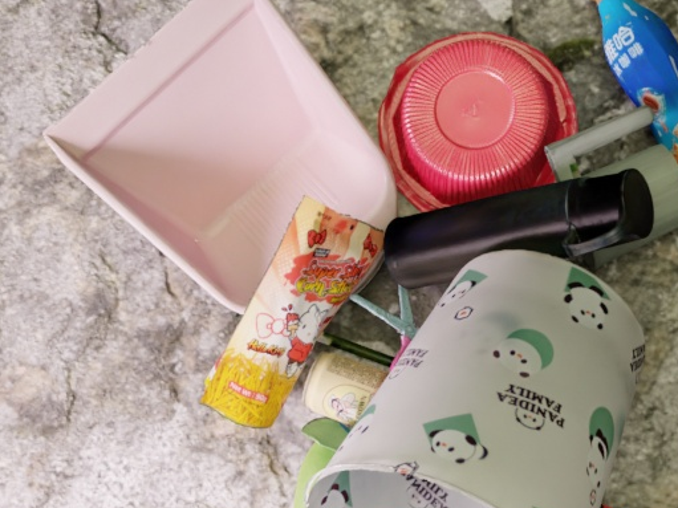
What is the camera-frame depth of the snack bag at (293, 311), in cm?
108.8
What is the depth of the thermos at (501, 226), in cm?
106.0
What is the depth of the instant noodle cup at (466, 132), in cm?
113.7
